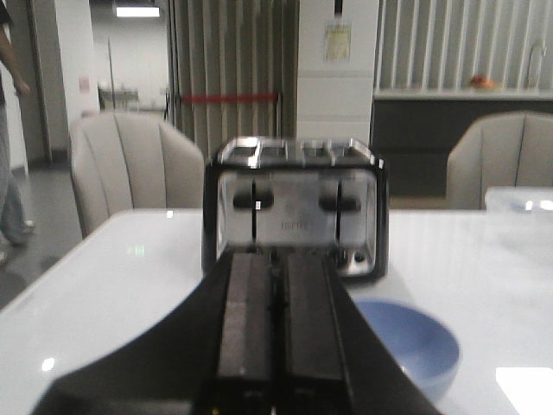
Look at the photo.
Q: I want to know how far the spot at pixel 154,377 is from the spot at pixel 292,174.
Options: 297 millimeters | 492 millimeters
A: 492 millimeters
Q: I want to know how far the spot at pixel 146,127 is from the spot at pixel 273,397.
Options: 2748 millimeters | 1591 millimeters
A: 1591 millimeters
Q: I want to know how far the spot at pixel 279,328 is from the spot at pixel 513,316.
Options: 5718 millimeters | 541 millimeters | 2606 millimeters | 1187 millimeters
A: 541 millimeters
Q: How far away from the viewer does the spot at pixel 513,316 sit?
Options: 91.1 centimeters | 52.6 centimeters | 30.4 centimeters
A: 52.6 centimeters
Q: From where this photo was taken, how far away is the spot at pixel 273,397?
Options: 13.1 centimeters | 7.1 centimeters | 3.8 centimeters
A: 7.1 centimeters
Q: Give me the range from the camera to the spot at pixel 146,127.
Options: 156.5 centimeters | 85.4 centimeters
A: 156.5 centimeters
